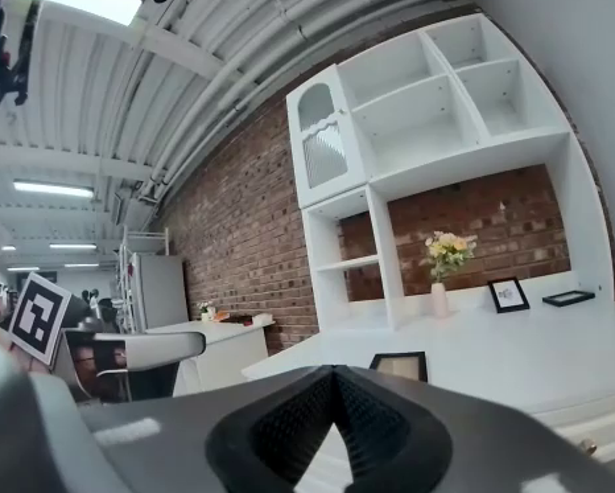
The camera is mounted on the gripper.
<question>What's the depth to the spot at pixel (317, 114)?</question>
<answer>78.4 cm</answer>
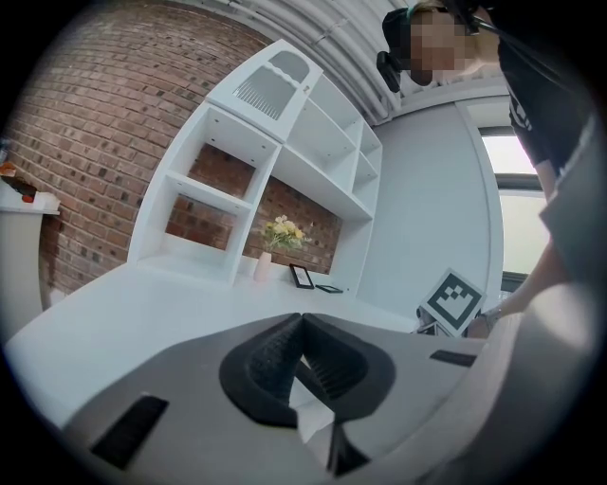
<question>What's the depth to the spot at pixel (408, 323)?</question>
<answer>49.4 cm</answer>
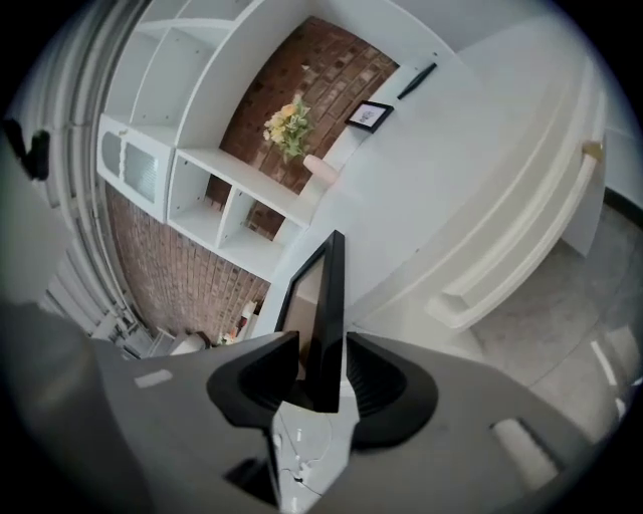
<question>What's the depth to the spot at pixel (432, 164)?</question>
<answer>10.7 cm</answer>
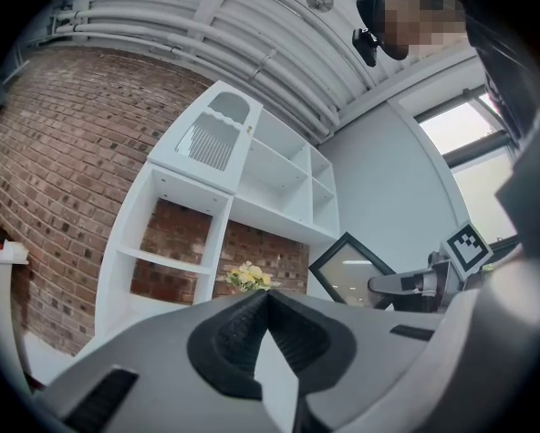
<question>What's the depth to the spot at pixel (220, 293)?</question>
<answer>60.2 cm</answer>
